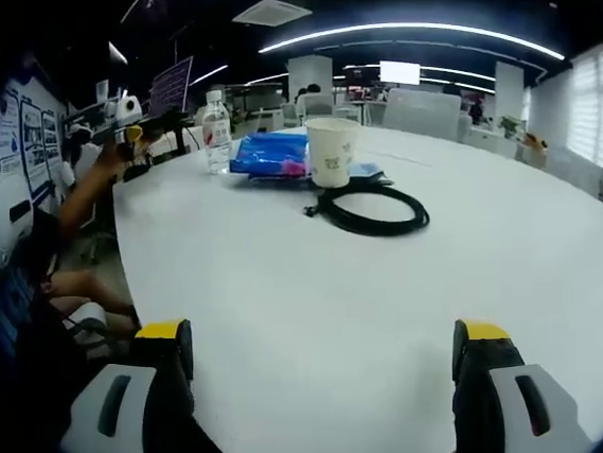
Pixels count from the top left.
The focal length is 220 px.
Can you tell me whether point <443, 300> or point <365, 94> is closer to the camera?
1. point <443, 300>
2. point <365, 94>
1
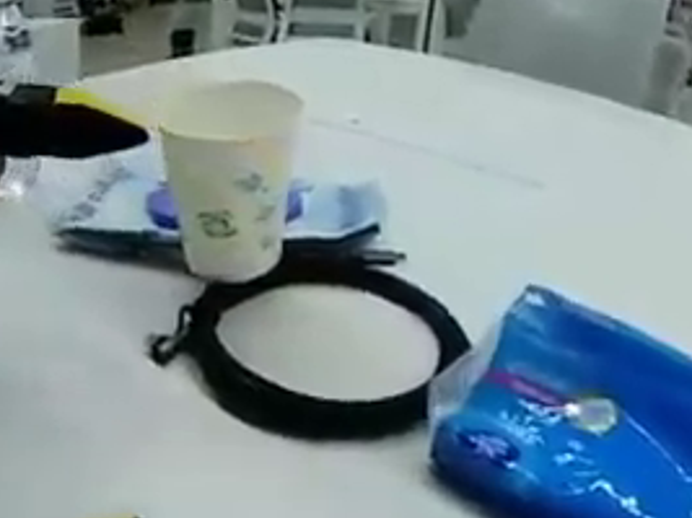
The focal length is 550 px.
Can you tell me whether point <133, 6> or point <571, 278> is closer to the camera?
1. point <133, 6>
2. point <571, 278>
2
